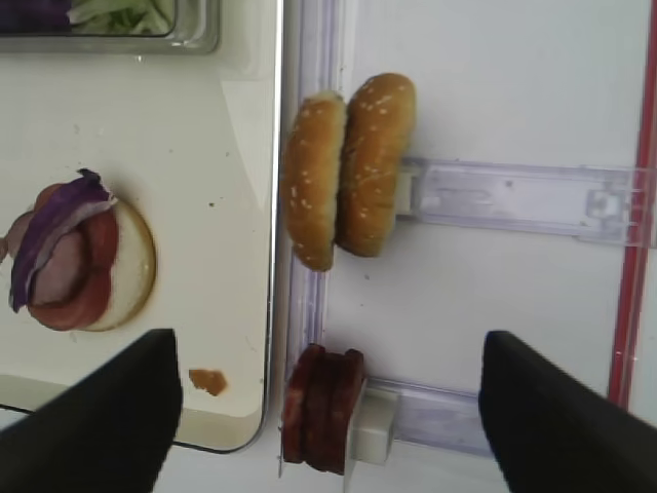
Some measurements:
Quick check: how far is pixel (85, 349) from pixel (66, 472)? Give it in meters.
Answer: Looks like 0.293 meters.
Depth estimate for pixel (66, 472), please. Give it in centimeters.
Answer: It's 7.2 centimeters away.
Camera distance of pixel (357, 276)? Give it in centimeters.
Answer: Estimated at 28.7 centimeters.
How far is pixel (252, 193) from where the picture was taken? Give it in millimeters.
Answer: Its depth is about 297 millimeters.
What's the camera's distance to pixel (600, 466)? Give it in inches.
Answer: Roughly 2.8 inches.
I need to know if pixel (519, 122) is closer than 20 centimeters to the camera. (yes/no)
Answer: No
